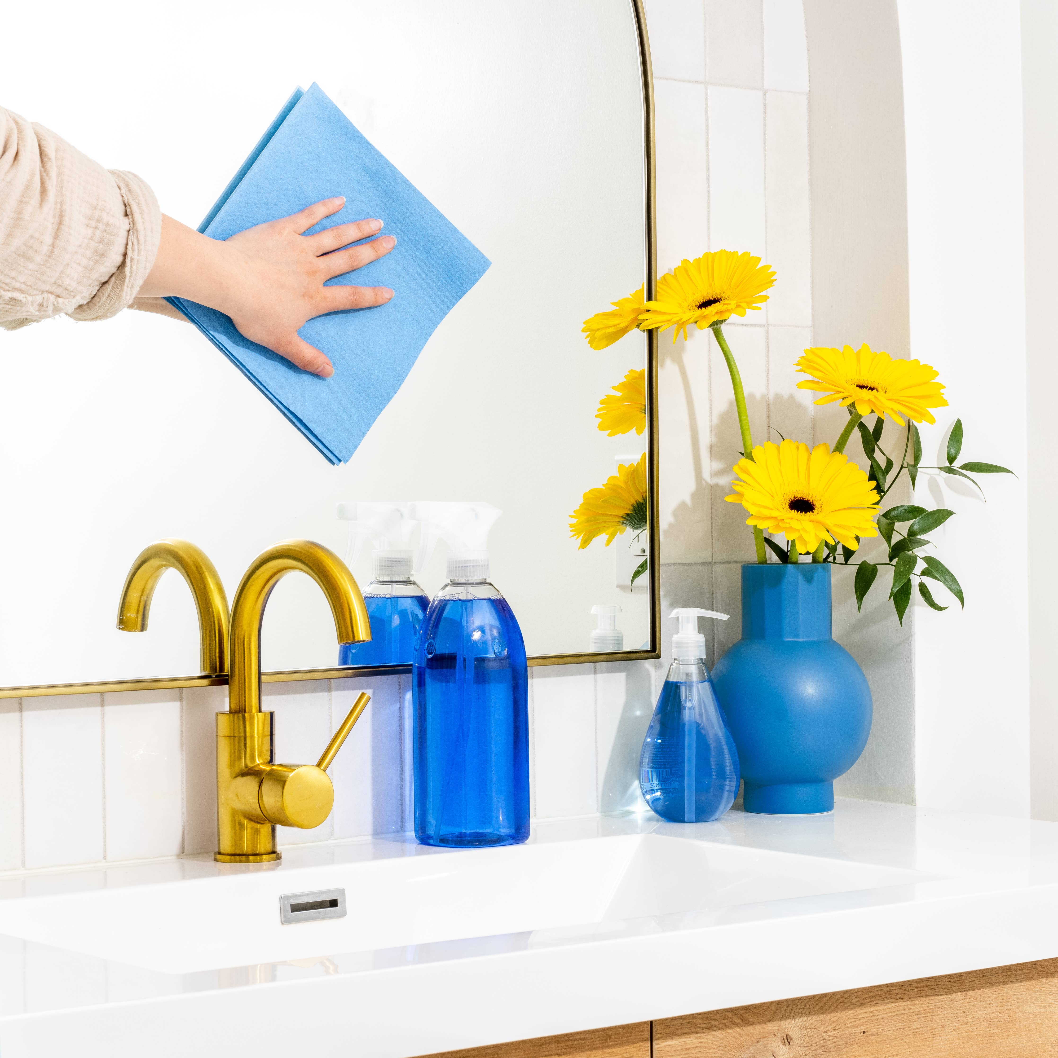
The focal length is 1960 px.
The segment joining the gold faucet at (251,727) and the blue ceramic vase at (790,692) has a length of 0.45 m.
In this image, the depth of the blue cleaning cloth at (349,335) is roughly 1.56 m.
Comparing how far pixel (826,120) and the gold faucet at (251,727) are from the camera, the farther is pixel (826,120).
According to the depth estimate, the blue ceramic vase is 1.61 m from the camera.
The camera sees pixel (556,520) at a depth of 1.65 m.
